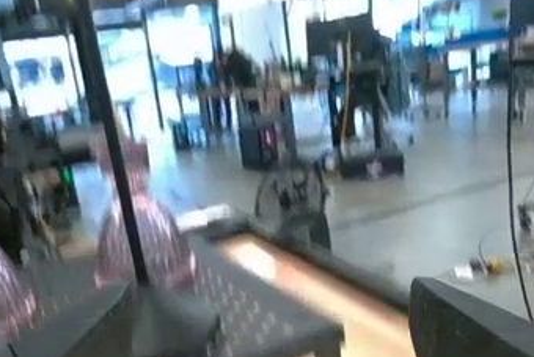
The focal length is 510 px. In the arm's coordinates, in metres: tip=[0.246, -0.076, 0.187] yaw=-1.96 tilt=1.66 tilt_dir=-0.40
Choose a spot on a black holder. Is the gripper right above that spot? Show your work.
Black holder: at (178, 318)
Spot straight below the gripper: below the image
Offset right in the image: about -0.041 m
Offset up in the image: about 0.125 m
Image right, in the arm's axes = (cos(yaw), sin(yaw)) = (cos(-1.96), sin(-1.96)) = (-0.379, -0.925)
Image up, in the arm's axes = (-sin(yaw), cos(yaw)) = (0.925, -0.379)
Move = offset right * image right + offset up * image up = -0.041 * (-0.379, -0.925) + 0.125 * (0.925, -0.379) = (0.131, -0.009) m
New position = tip + move = (0.246, -0.076) + (0.131, -0.009) = (0.377, -0.085) m
Length of the move = sqrt(0.131^2 + (-0.009)^2) = 0.131 m
Lined up (within 0.02 m)? 0.131 >= 0.02, so no
